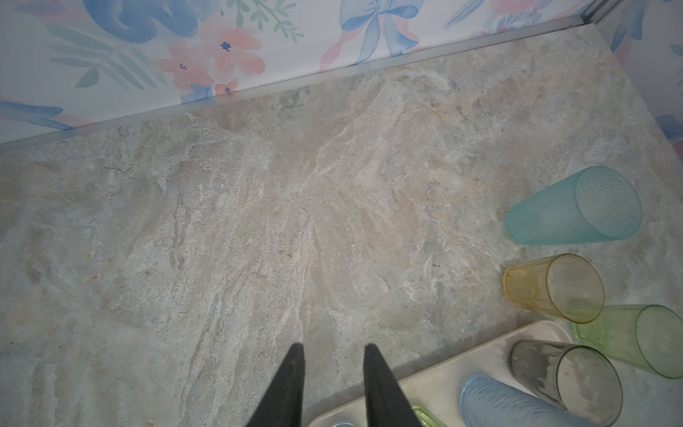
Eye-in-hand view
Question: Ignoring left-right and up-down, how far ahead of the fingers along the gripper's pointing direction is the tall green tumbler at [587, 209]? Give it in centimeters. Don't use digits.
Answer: eighteen centimetres

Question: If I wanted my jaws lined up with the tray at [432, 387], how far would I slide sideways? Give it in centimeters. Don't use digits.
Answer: right by twelve centimetres

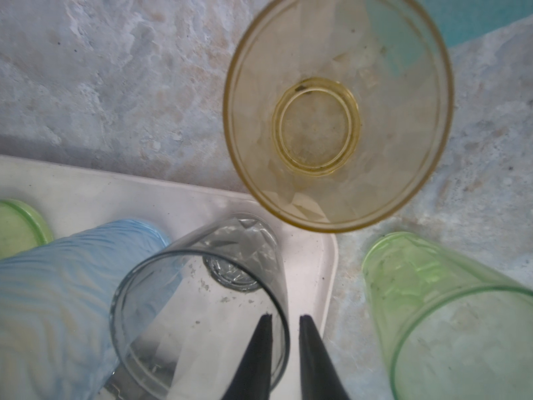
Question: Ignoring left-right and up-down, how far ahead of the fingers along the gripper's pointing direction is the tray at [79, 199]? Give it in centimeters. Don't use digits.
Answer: eight centimetres

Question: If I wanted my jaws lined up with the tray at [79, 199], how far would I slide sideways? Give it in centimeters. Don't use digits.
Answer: left by fifteen centimetres

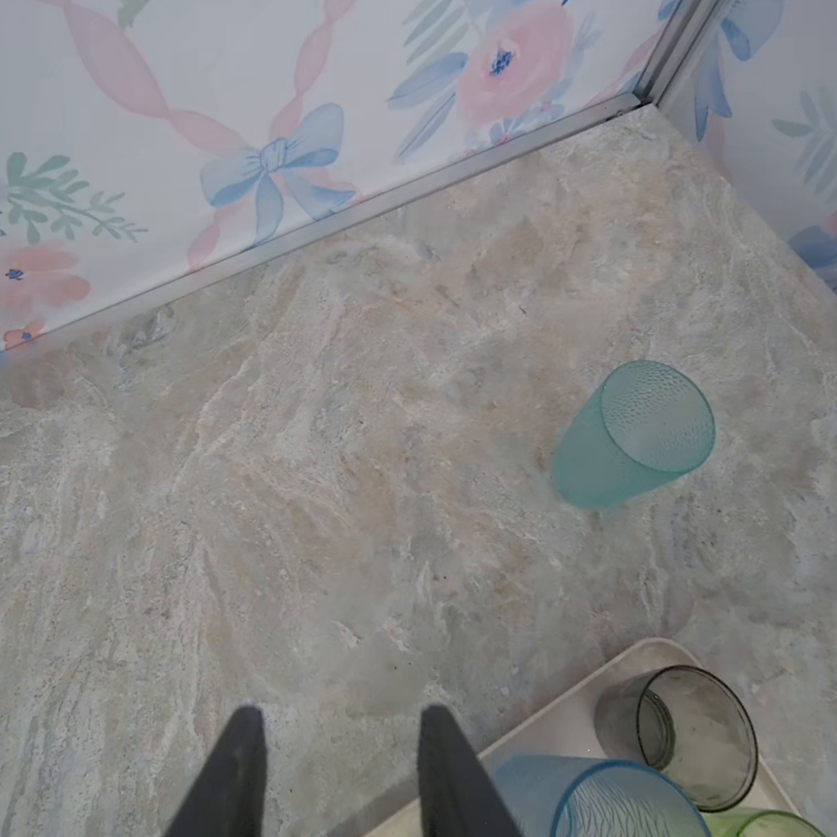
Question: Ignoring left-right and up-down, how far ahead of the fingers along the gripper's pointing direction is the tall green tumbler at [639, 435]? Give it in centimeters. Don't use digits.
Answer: twenty-seven centimetres

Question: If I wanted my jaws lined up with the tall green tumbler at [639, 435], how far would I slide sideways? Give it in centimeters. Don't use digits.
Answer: right by twenty centimetres

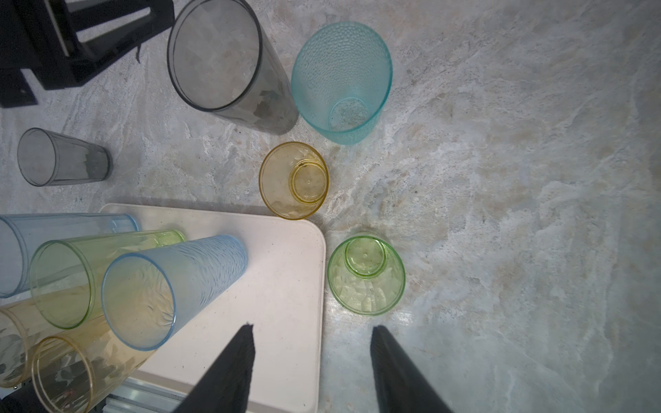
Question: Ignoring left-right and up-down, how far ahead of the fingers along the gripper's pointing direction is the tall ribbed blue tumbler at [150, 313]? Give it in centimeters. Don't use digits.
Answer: eleven centimetres

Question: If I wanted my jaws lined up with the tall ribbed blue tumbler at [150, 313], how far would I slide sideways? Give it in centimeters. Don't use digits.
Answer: left by eighteen centimetres

